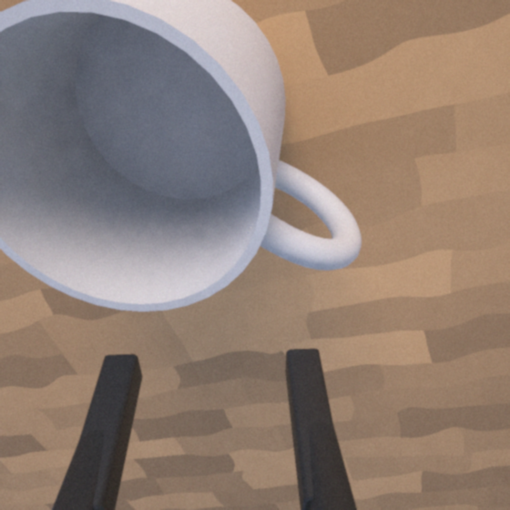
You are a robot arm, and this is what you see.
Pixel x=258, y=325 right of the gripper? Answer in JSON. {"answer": true}
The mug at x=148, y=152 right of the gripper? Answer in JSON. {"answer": false}
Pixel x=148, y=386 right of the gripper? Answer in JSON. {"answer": false}
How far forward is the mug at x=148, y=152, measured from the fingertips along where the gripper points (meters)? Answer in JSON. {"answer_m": 0.090}
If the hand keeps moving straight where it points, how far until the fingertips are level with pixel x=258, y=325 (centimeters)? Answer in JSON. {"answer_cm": 8.4}
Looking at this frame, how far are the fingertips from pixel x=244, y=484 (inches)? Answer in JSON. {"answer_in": 9.5}
